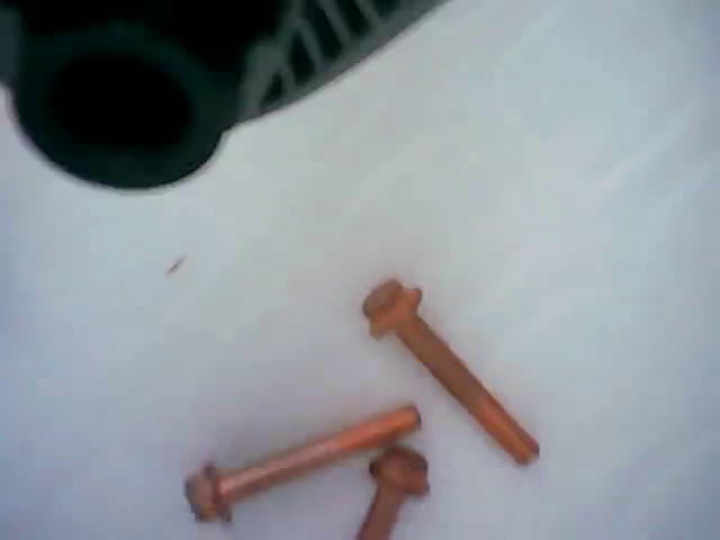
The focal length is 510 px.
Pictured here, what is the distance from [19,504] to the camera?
0.296m

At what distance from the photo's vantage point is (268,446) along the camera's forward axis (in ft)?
1.050

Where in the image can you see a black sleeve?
(113,107)

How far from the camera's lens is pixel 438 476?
0.322 meters

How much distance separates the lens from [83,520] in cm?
29.7

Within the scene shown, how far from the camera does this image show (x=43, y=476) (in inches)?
11.90

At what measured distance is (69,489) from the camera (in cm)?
30.2

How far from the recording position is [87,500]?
0.301 meters

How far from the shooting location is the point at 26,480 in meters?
0.301
